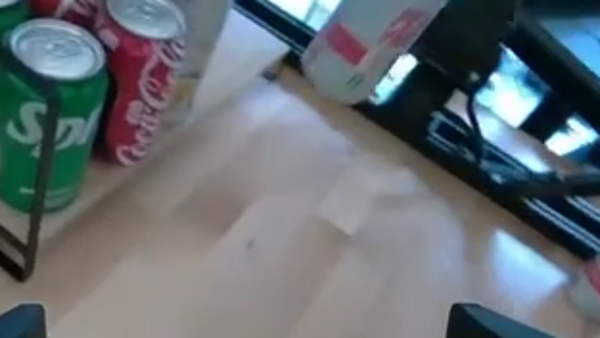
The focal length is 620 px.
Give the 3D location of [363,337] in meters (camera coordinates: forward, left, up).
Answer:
(0.525, -0.051, -0.140)

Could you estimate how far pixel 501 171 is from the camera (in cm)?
74.5

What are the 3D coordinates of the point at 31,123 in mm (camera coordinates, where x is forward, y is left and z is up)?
(346, 157, 27)

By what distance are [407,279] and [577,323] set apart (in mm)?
189

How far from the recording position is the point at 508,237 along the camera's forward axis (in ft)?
2.318

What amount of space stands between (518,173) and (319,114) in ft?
0.751

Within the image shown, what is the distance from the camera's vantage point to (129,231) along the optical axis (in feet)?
1.613

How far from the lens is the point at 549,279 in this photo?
2.253 ft

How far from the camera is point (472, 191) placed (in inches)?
29.02

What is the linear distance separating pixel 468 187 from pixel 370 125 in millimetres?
128

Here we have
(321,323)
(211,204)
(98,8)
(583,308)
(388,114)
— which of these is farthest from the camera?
(388,114)

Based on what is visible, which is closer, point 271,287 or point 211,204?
point 271,287

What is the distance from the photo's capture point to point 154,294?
1.514 feet

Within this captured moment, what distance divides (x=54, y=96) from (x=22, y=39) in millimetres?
63

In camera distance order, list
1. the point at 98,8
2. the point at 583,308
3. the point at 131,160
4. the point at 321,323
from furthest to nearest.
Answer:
the point at 583,308 > the point at 321,323 > the point at 131,160 > the point at 98,8

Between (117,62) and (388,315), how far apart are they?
0.317 meters

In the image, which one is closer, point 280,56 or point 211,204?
point 211,204

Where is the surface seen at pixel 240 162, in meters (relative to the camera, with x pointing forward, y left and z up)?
(0.608, 0.060, 0.006)

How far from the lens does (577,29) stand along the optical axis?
100.4cm

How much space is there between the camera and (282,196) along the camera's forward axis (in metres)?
0.601

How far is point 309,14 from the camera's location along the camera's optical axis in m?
0.830

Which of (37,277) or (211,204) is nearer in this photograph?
(37,277)

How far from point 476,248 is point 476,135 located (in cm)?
14.9
